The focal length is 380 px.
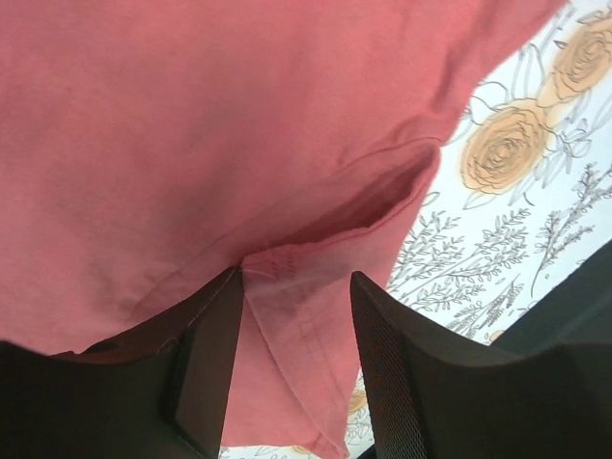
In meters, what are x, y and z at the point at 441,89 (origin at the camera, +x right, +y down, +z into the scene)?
(0.047, -0.049, 0.132)

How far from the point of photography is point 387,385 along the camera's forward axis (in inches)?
3.35

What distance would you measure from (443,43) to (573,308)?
0.704 feet

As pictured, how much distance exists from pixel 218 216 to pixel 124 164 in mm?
35

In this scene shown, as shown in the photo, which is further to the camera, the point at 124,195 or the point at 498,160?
the point at 498,160

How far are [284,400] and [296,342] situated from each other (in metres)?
0.05

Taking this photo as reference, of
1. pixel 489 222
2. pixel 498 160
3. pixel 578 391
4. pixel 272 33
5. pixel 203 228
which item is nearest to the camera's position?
pixel 578 391

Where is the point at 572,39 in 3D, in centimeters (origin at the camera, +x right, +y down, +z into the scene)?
(9.4, -6.7, 13.5)

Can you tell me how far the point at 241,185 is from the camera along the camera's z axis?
13.1 centimetres

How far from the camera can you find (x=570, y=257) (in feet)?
0.70

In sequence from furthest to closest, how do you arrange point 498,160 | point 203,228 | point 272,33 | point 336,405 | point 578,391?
point 336,405 → point 498,160 → point 203,228 → point 272,33 → point 578,391

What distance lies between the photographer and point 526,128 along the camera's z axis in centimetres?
15.2

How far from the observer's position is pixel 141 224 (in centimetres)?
12.9

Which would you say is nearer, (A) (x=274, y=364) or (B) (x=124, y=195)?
(B) (x=124, y=195)

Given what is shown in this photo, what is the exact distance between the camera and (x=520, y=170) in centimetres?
16.5

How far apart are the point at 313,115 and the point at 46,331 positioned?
0.13 meters

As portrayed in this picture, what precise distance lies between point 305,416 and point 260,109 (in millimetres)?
183

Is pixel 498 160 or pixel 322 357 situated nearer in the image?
pixel 498 160

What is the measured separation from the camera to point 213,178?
0.13 m

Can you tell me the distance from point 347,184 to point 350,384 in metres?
0.13

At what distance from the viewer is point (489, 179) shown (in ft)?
0.54

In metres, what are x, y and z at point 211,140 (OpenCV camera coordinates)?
(-0.030, -0.028, 0.119)

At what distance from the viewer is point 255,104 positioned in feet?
0.38
